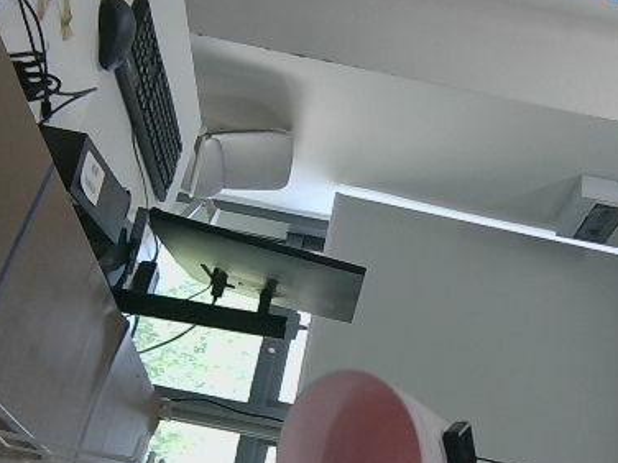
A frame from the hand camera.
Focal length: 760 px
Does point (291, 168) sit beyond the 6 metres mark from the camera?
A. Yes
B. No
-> B
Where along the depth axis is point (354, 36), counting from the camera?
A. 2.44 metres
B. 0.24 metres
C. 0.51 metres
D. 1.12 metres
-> A
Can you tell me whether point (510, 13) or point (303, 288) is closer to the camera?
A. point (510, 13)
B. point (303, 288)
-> B
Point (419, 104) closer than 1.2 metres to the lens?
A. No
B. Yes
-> A
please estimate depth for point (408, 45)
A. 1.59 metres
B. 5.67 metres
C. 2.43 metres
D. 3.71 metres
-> C
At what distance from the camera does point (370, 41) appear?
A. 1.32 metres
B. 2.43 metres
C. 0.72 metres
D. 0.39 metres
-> B
